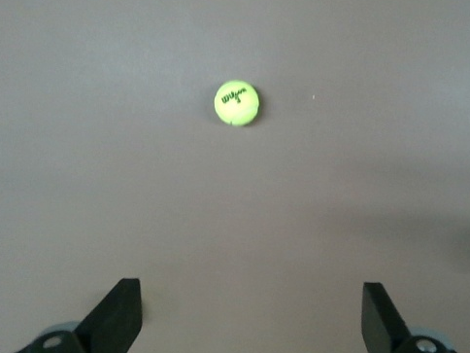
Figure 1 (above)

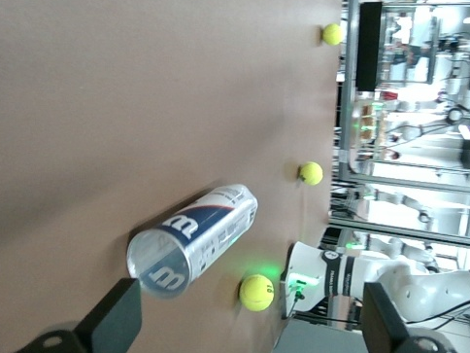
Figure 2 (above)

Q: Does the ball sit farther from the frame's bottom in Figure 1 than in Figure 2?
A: Yes
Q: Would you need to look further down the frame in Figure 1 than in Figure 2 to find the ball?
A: No
